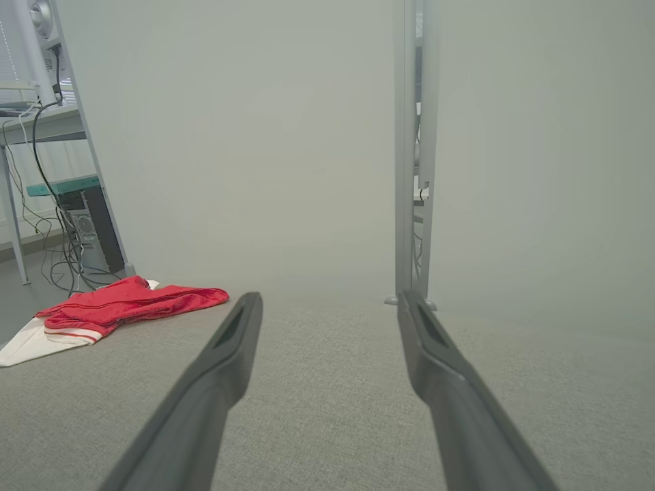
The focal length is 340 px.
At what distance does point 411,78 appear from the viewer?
2.069 ft

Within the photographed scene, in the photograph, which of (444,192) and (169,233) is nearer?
(444,192)

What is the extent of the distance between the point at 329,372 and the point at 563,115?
54.3 cm

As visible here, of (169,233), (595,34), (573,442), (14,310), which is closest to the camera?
(573,442)

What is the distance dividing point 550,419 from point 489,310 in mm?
462

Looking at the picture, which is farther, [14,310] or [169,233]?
[14,310]

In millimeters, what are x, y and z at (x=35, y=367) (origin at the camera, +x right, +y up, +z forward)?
(-343, -143, 376)

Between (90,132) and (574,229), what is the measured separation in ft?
4.232

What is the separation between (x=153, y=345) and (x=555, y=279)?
66.7 centimetres

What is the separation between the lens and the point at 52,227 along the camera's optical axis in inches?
98.51

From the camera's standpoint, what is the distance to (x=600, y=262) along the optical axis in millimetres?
573

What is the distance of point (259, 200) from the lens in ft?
2.787

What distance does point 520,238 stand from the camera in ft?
2.046

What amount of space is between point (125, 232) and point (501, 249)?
1.125m

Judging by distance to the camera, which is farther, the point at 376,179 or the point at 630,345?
the point at 376,179

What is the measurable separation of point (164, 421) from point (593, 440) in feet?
0.997

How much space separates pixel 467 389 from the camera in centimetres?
6.9

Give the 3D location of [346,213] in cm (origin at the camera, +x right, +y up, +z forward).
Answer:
(4.2, 7.0, 75.8)

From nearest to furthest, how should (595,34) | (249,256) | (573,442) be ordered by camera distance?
(573,442) → (595,34) → (249,256)

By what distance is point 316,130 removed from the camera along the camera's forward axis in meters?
0.732

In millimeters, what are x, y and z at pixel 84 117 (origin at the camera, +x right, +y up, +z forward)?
(-743, 390, 1042)

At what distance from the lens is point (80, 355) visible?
0.392 meters

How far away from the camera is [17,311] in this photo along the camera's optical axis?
1437mm
